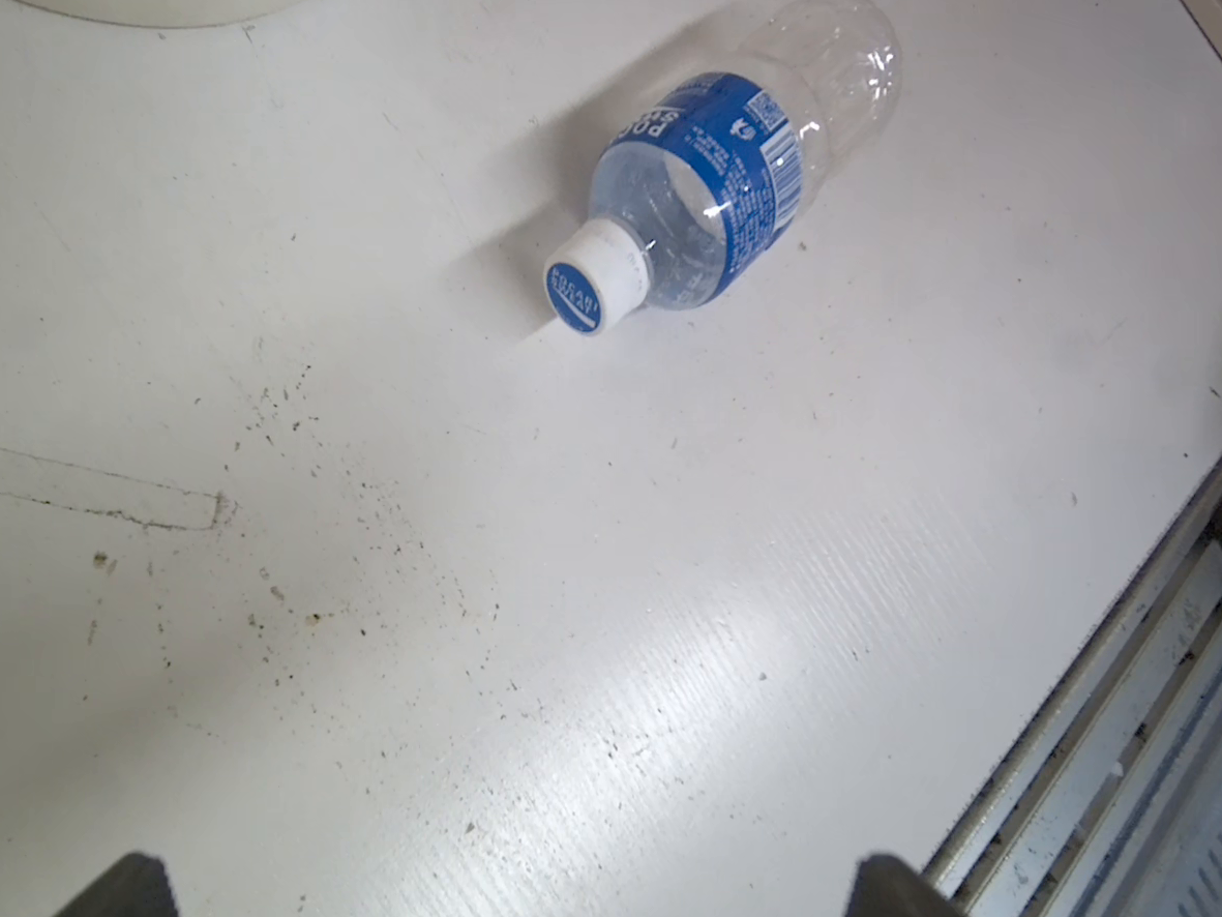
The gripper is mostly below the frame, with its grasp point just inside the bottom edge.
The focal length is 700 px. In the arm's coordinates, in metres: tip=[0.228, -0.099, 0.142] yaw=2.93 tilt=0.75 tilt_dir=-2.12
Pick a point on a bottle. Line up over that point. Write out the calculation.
Bottle: pixel (712, 172)
Where the gripper would land: (380, 774)
Gap right in the picture: about 0.089 m
Gap up in the picture: about 0.172 m
Picture right, in the arm's axes = (cos(yaw), sin(yaw)) = (cos(2.93), sin(2.93)) = (-0.978, 0.210)
Picture up, in the arm's axes = (-sin(yaw), cos(yaw)) = (-0.210, -0.978)
Move = gap right * picture right + gap up * picture up = 0.089 * (-0.978, 0.210) + 0.172 * (-0.210, -0.978) = (-0.123, -0.150) m
Goal = tip + move = (0.228, -0.099) + (-0.123, -0.150) = (0.105, -0.249) m
Length of the move = sqrt((-0.123)^2 + (-0.150)^2) = 0.194 m
Already lined up (within 0.02 m)? 0.194 >= 0.02, so no
